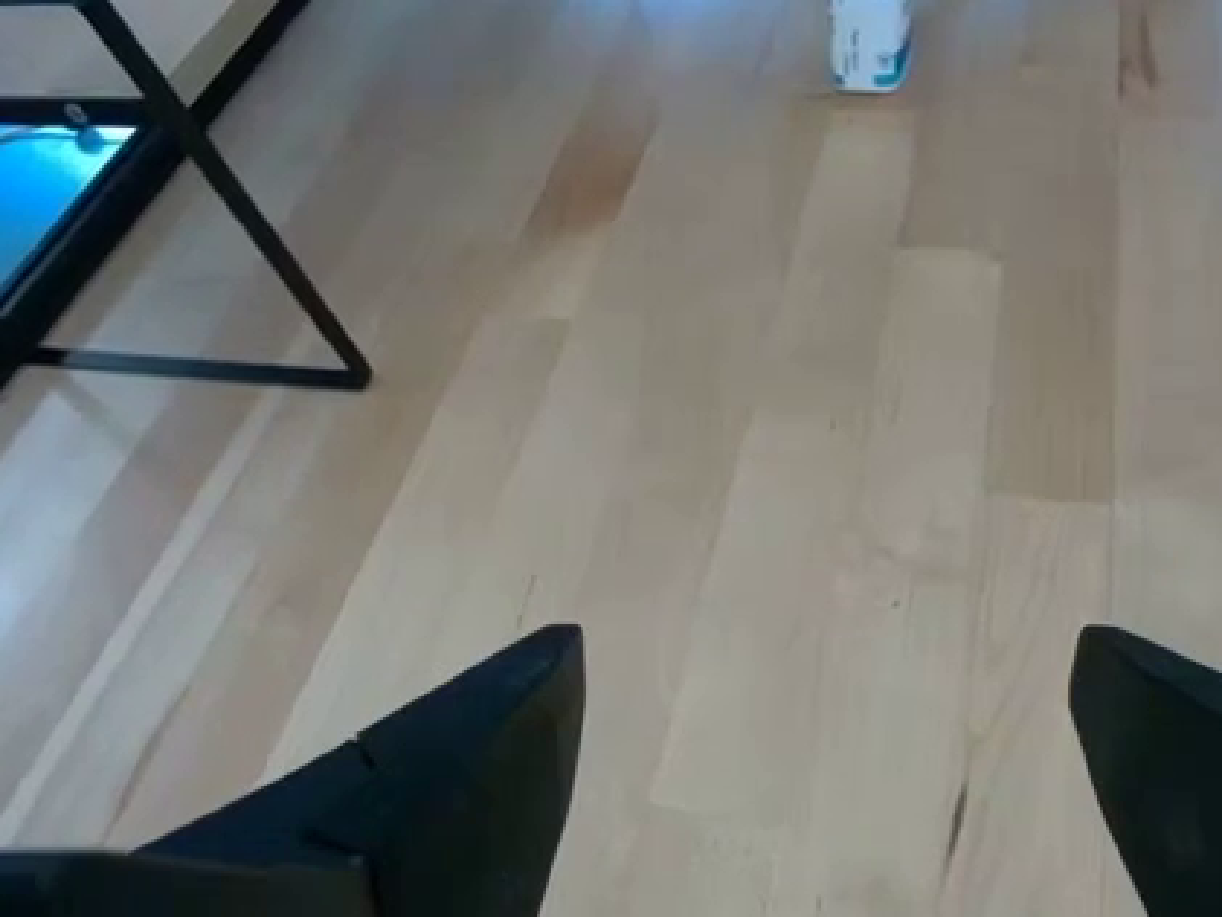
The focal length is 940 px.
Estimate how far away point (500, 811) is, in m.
0.083
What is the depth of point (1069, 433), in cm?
36.1
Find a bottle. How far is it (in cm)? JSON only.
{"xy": [869, 44], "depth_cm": 47.1}
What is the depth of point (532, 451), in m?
0.395
